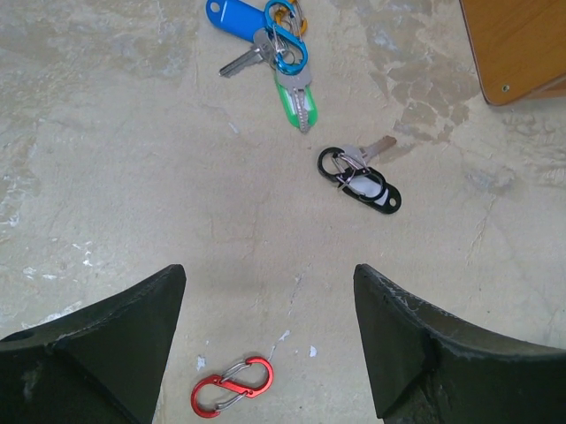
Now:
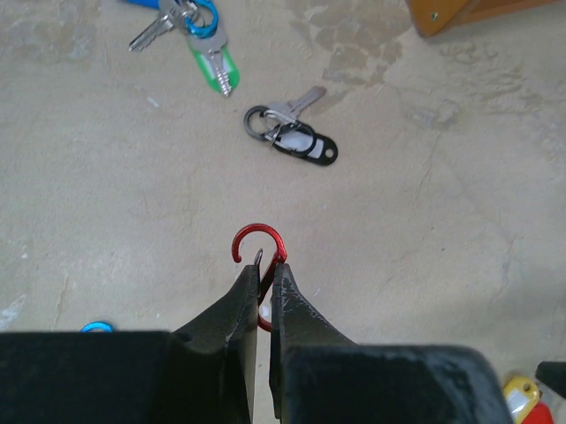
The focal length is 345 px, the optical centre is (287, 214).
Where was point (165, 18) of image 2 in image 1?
[257, 50]
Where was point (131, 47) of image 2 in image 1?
[220, 73]
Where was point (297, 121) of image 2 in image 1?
[369, 167]
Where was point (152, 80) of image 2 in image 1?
[235, 107]
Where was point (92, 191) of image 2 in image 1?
[162, 206]
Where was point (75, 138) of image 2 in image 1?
[154, 151]
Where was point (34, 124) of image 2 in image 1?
[117, 133]
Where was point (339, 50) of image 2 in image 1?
[411, 105]
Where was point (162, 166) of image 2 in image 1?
[233, 191]
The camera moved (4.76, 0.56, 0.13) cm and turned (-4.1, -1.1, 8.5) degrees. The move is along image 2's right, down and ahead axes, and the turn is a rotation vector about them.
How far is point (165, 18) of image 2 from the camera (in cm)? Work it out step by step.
Same point in image 1: (257, 50)
Lens distortion: small
With the camera's turn undone = (257, 50) rotated by (4.1, 1.1, -8.5) degrees = (236, 25)
Parallax in x = 236 - 165 = 71 px
Pixels from centre = 236 - 287 = -51 px
Depth = (focal length × move right - pixels from centre × move ahead) / parallax = (345 × 4.76 - (-51) × 0.13) / 71 = (1642.2 - (-6.63)) / 71 = 1648.83 / 71 = 23.2 cm
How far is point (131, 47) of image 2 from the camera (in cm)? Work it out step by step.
Same point in image 1: (220, 73)
Lens distortion: small
With the camera's turn undone = (220, 73) rotated by (4.1, 1.1, -8.5) degrees = (202, 55)
Parallax in x = 202 - 131 = 71 px
Pixels from centre = 202 - 287 = -85 px
Depth = (focal length × move right - pixels from centre × move ahead) / parallax = (345 × 4.76 - (-85) × 0.13) / 71 = (1642.2 - (-11.05)) / 71 = 1653.25 / 71 = 23.3 cm
